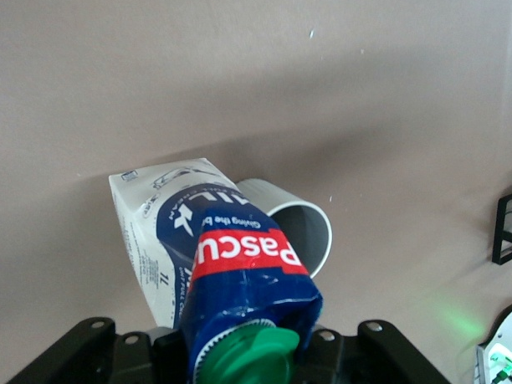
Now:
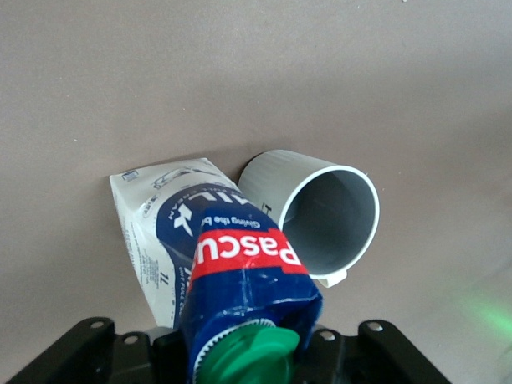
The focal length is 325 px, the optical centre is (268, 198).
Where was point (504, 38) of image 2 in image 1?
[452, 81]
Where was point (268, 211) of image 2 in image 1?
hidden
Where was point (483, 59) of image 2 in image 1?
[434, 98]
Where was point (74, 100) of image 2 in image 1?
[83, 141]
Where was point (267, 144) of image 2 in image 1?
[245, 173]
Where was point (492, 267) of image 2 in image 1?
[448, 275]
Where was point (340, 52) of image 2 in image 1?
[309, 96]
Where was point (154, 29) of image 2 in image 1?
[151, 82]
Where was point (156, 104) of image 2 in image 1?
[152, 143]
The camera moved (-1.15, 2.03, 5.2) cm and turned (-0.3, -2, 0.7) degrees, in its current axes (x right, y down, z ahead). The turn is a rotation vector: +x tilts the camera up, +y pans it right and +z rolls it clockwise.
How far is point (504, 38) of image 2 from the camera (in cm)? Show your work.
Match in image 1: (452, 81)
Lens distortion: small
With the camera's turn undone = (452, 81) rotated by (0.3, 2, -0.7) degrees = (466, 74)
Disparity in x = 466 - 504 = -38 px
Pixels from centre = 466 - 268 = 198 px
Depth = (focal length × move right - pixels from centre × move ahead) / disparity = (325 × (-1.15) - 198 × 5.2) / (-38) = (-373.75 - 1029.6) / (-38) = -1403.35 / (-38) = 36.9 cm
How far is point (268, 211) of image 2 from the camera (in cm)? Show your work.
Match in image 1: hidden, so can't triangulate
Depth ≈ 22.4 cm
